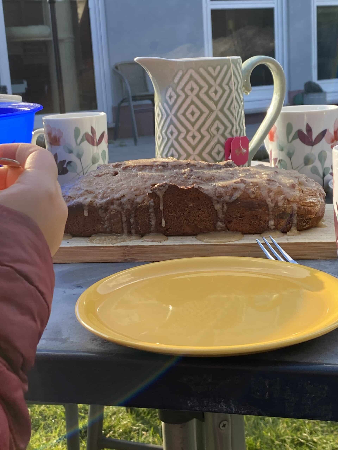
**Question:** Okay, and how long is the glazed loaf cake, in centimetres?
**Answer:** 28.3

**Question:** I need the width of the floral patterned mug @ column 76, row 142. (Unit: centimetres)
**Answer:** 8.7

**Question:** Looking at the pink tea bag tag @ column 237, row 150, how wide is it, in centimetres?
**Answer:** 3.1

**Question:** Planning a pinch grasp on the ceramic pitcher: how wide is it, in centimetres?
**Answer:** 17.2

